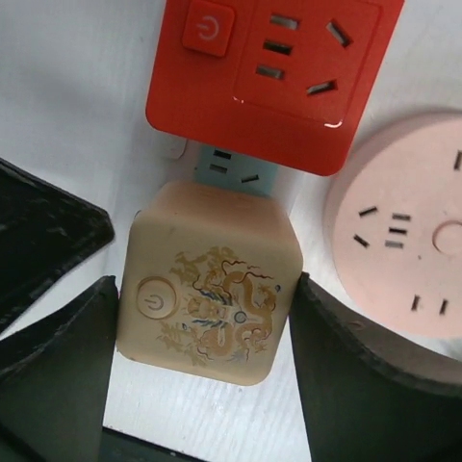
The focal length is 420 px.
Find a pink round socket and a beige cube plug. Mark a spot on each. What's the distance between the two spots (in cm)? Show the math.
Pink round socket: pixel (452, 211), depth ≈ 17.4 cm
Beige cube plug: pixel (215, 264), depth ≈ 13.1 cm
Gap in the image plane ≈ 10.2 cm
Depth gap = 17.4 - 13.1 = 4.3 cm
Distance = √(gap in the image plane² + depth gap²) = √(10.2² + 4.3²) = 11.1 cm
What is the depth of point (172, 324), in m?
0.136
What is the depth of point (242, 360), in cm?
13.9
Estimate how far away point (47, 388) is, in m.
0.078
